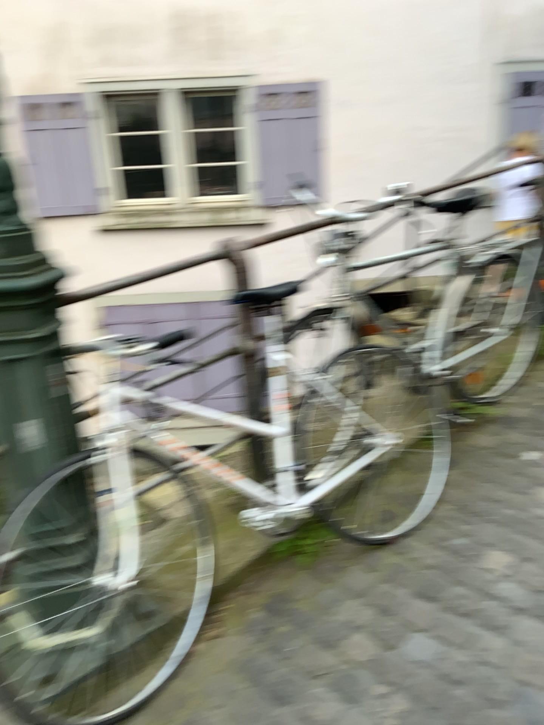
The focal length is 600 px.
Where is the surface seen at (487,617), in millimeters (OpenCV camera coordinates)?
(612, 734, 1716)

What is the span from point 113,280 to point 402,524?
128 centimetres

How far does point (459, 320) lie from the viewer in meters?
2.69

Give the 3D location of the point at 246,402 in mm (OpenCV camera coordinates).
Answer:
(-88, 138, 1977)

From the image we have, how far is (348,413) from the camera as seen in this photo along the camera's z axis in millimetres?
1985

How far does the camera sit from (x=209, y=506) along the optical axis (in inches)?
85.7

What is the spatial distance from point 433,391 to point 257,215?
1342 millimetres

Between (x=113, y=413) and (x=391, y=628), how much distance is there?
3.24ft

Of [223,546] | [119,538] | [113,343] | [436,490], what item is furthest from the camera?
[436,490]

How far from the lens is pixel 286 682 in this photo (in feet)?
5.16

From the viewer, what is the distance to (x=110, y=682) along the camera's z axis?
1.58 metres

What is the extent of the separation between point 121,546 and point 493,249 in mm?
2056

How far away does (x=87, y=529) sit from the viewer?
5.13 feet

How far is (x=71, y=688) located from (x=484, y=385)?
87.9 inches

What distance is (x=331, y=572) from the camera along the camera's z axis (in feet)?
6.31

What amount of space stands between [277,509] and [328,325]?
2.33 ft

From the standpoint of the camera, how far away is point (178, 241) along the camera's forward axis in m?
1.74

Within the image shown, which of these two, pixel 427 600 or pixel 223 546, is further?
pixel 223 546

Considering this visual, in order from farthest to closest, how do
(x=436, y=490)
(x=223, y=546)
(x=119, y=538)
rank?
1. (x=436, y=490)
2. (x=223, y=546)
3. (x=119, y=538)

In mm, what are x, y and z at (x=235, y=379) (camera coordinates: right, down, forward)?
(-124, 63, 1968)

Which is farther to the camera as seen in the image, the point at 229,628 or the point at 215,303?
the point at 229,628

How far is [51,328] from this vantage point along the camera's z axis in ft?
4.48

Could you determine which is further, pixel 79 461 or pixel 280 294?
pixel 280 294
